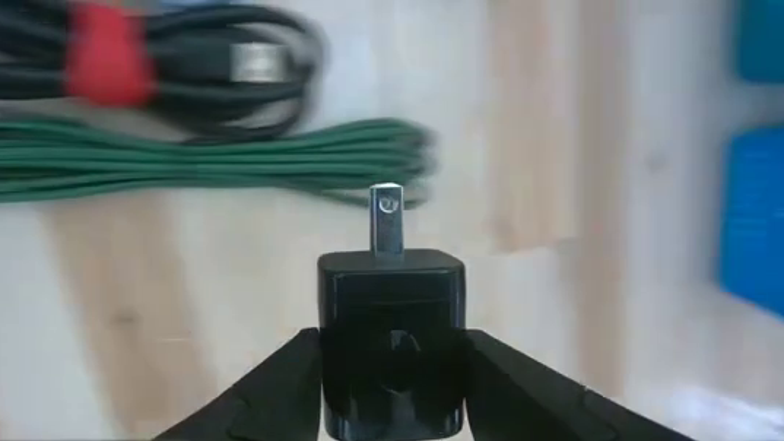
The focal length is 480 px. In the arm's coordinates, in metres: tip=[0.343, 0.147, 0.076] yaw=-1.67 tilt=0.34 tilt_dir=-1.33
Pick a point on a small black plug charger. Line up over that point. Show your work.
Small black plug charger: pixel (389, 343)
Where the gripper would land: (394, 347)
Error right in the picture ~ -0.007 m
Error up in the picture ~ 0.005 m
Picture right, in the arm's axes = (cos(yaw), sin(yaw)) = (cos(-1.67), sin(-1.67)) = (-0.099, -0.995)
Picture up, in the arm's axes = (-sin(yaw), cos(yaw)) = (0.995, -0.099)
Move = error right * picture right + error up * picture up = -0.007 * (-0.099, -0.995) + 0.005 * (0.995, -0.099) = (0.006, 0.006) m
Goal = tip + move = (0.343, 0.147) + (0.006, 0.006) = (0.349, 0.153) m
Distance to move = sqrt(0.006**2 + 0.006**2) = 0.008 m
Lined up before the move (within 0.02 m)? 0.008 < 0.02, so yes
